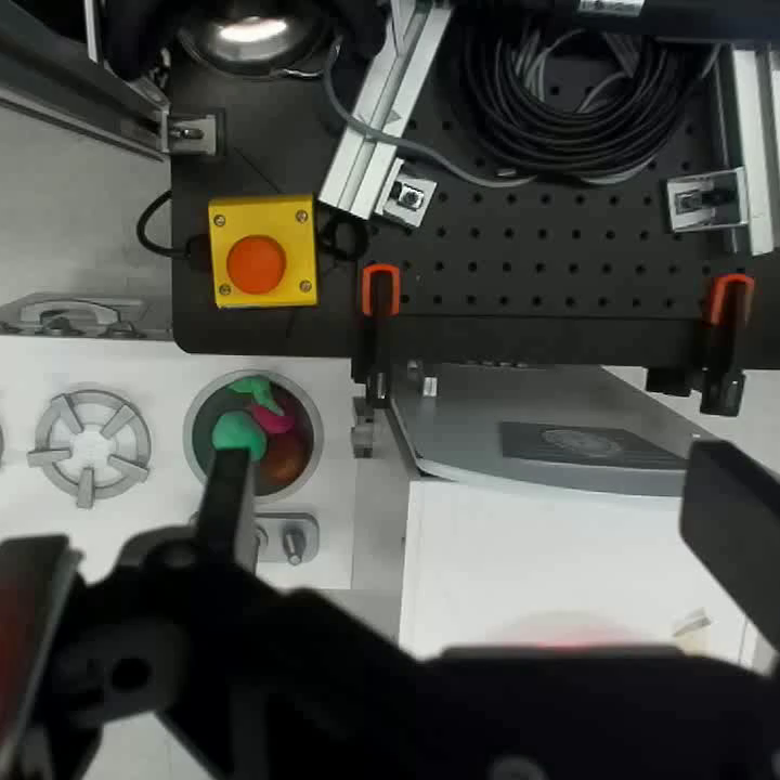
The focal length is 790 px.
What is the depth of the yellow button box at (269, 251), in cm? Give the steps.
True span ≈ 7.3 cm
Edge pixels: (211, 255), (315, 249)
Span in pixels = √((315 − 211)² + (255 − 249)²) = 104 px
Depth = focal length × true span ÷ span in pixels = 790 × 7.3 ÷ 104 = 55.5 cm
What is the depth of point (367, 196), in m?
0.559
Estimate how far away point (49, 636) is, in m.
0.097
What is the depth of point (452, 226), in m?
0.601
